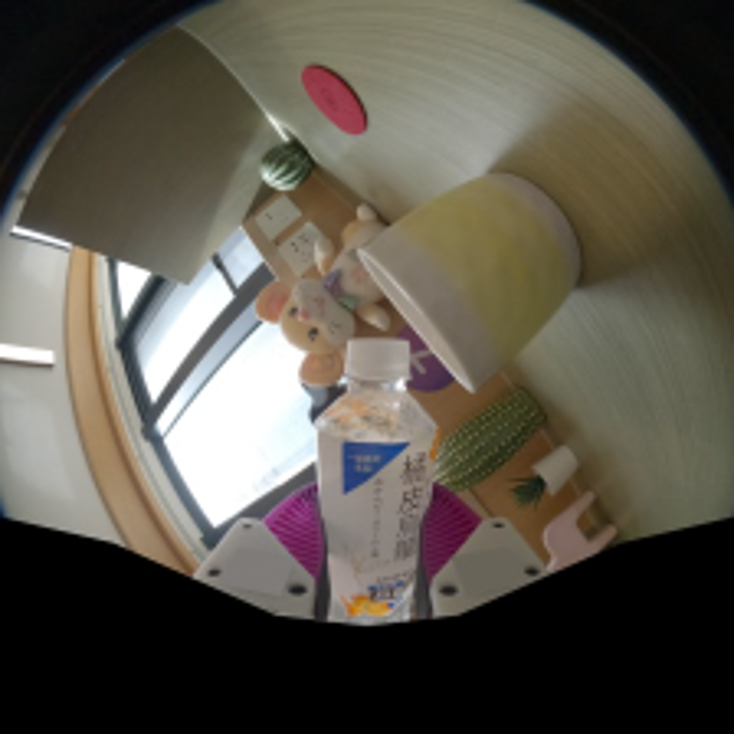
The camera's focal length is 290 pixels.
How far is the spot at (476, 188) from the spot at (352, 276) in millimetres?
300
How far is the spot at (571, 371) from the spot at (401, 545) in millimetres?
190
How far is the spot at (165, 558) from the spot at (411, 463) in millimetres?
1567
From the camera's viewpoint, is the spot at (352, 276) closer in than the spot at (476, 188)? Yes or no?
no
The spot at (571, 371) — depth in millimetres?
192
